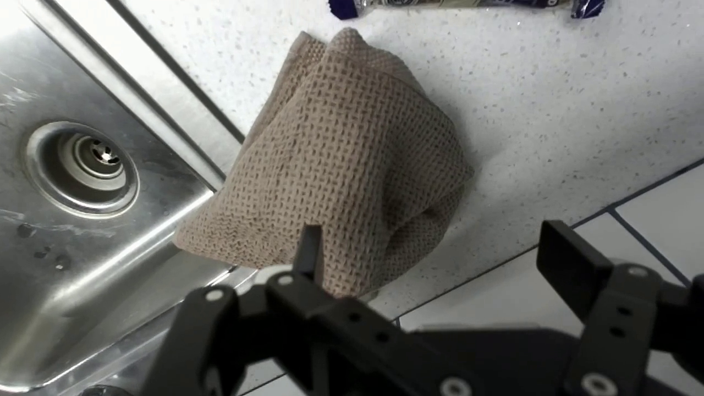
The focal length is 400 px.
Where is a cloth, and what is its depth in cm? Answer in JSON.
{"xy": [352, 154], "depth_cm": 21.0}
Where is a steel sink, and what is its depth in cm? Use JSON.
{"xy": [33, 87], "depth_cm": 38.4}
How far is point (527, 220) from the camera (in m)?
0.327
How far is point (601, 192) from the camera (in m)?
0.315
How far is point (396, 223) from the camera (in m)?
0.250
